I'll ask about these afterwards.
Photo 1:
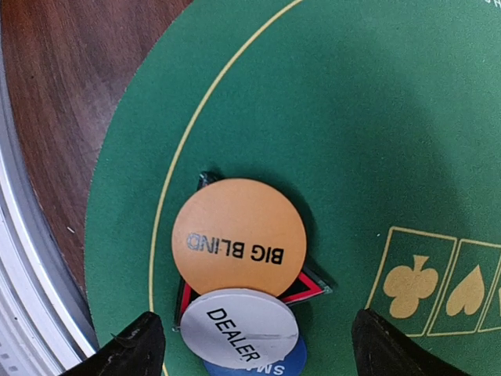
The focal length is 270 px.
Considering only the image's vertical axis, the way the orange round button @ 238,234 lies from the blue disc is up.
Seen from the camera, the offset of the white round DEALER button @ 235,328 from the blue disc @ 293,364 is 2.5 cm left, 2.8 cm up and 1.1 cm back.
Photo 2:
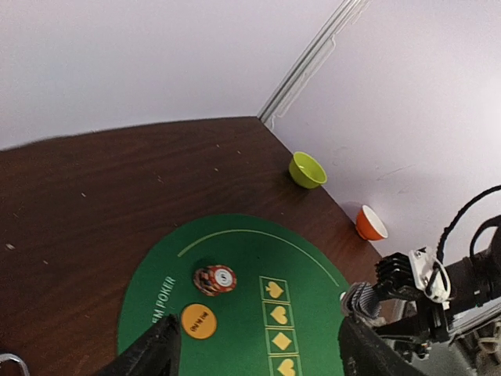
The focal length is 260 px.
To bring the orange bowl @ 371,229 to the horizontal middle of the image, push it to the left.
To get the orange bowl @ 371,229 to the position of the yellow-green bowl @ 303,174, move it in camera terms 19.5 cm left, 14.4 cm up and 1.6 cm back.
